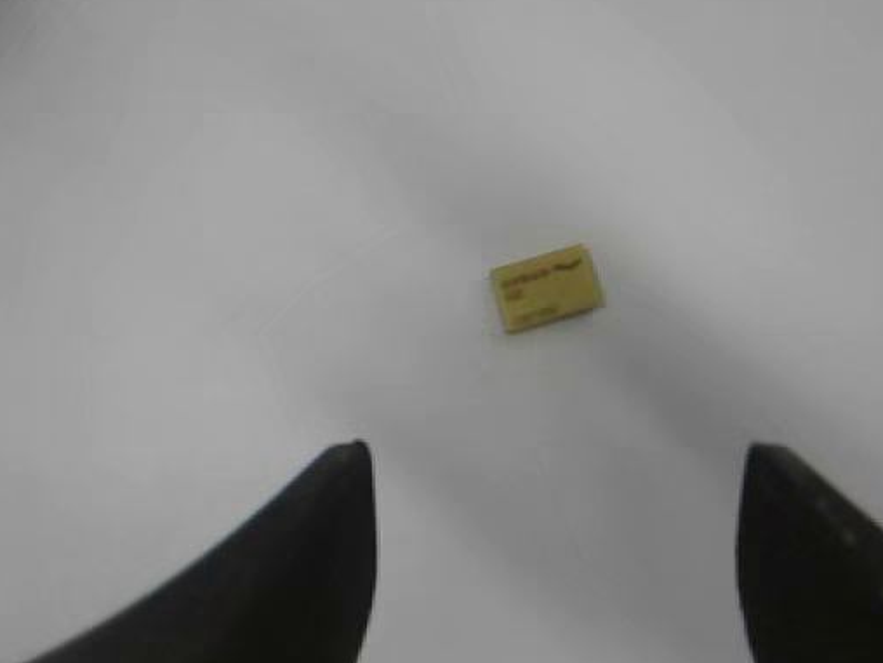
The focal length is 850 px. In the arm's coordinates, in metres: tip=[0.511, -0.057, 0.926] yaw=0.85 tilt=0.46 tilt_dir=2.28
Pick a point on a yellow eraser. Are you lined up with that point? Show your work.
Yellow eraser: pixel (555, 286)
Spot straight below the gripper: (511, 429)
Offset right in the picture ≈ 0.013 m
Offset up in the picture ≈ 0.046 m
Picture right, in the arm's axes = (cos(yaw), sin(yaw)) = (cos(0.85), sin(0.85)) = (0.660, 0.751)
Picture up, in the arm's axes = (-sin(yaw), cos(yaw)) = (-0.751, 0.660)
Move = offset right × picture right + offset up × picture up = 0.013 × (0.660, 0.751) + 0.046 × (-0.751, 0.660) = (-0.026, 0.040) m
Target = tip + move = (0.511, -0.057) + (-0.026, 0.040) = (0.485, -0.017) m
Length of the move = √((-0.026)² + 0.040²) = 0.048 m
Lined up (within 0.02 m)? 0.048 ≥ 0.02, so no
